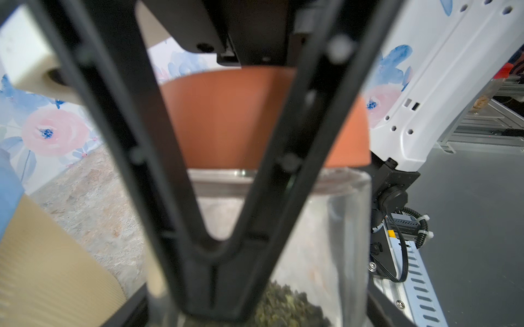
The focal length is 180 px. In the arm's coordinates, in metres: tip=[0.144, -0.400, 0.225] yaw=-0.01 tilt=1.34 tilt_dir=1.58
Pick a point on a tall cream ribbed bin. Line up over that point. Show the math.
Tall cream ribbed bin: at (57, 287)
Going straight down, the gripper lands: below the picture
Offset right in the picture: about -0.165 m
Offset up in the picture: about 0.012 m
Picture right, in the arm's axes = (cos(yaw), sin(yaw)) = (cos(-0.01), sin(-0.01)) = (1.000, -0.010)
Picture up, in the arm's axes = (-sin(yaw), cos(yaw)) = (0.010, 1.000)
Move = offset right * picture right + offset up * picture up = -0.165 * (1.000, -0.010) + 0.012 * (0.010, 1.000) = (-0.165, 0.014) m
Target = tip + move = (0.144, -0.400) + (-0.165, 0.014) = (-0.021, -0.386) m
Length of the move = sqrt((-0.165)^2 + 0.014^2) = 0.166 m
Lined up before moving (within 0.02 m)? 0.166 >= 0.02, so no
